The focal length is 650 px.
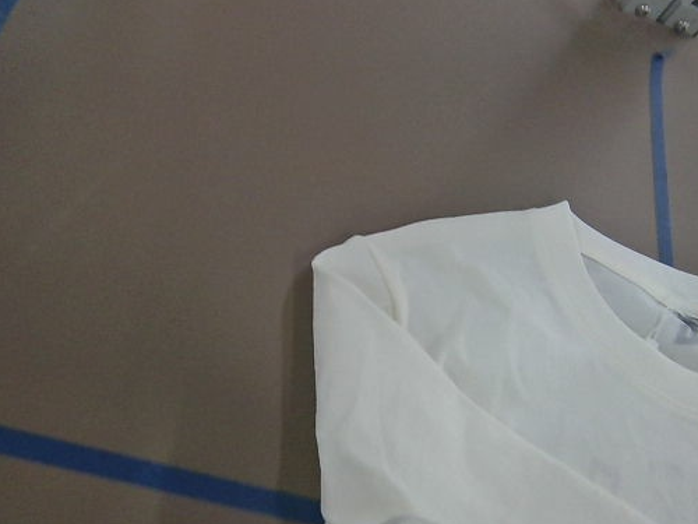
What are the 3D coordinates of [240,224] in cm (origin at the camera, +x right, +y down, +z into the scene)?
(-5.4, -1.9, 32.8)

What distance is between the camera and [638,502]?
0.31 meters

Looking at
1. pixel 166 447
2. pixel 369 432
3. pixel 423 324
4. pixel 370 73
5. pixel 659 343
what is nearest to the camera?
pixel 166 447

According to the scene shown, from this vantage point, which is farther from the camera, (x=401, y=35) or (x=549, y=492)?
(x=401, y=35)

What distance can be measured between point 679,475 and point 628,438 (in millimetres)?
31

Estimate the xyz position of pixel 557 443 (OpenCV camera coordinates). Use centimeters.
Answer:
(10.2, 8.9, 31.7)

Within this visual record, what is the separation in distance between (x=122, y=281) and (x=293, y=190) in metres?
0.10

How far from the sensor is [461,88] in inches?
15.96

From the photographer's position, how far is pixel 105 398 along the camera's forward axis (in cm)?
27.4

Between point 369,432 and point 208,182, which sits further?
point 208,182

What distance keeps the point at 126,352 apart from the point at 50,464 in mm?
53

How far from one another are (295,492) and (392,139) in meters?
0.20

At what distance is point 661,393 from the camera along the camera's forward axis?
13.59 inches

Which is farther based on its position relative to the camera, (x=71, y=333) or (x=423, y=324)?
(x=423, y=324)

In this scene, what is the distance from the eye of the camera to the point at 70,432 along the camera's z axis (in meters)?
0.27

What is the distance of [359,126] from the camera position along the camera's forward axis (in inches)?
14.69

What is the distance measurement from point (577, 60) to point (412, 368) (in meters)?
0.26

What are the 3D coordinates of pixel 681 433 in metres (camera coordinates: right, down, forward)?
(0.174, 0.090, 0.337)

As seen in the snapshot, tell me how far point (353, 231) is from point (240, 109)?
0.09 meters

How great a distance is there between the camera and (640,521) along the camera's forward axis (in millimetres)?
308

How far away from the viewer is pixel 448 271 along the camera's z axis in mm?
345

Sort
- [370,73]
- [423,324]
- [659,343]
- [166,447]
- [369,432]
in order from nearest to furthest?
1. [166,447]
2. [369,432]
3. [423,324]
4. [659,343]
5. [370,73]

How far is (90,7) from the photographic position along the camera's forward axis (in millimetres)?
361
